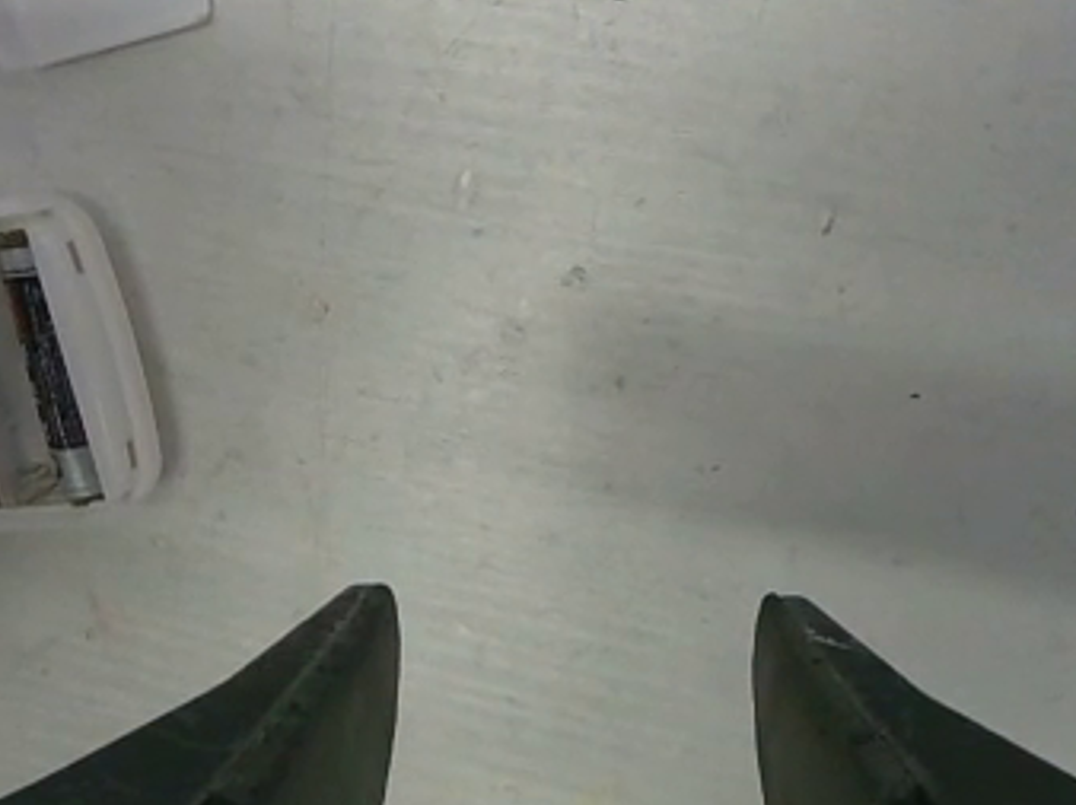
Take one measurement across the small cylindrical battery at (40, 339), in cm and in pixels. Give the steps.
Real size ≈ 4.4 cm
Edges: (13, 237), (84, 505)
Size in pixels = sqrt((84 - 13)^2 + (505 - 237)^2) = 277 px
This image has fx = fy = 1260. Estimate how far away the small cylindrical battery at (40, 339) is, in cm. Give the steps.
Distance from the camera = focal length * real size / size in pixels = 1260 * 4.4 / 277 = 20.0 cm
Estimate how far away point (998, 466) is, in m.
0.19
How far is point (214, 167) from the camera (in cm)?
19.6
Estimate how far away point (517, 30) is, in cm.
18.0
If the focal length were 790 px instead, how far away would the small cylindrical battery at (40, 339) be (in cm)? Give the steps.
Distance from the camera = focal length * real size / size in pixels = 790 * 4.4 / 277 = 12.5 cm
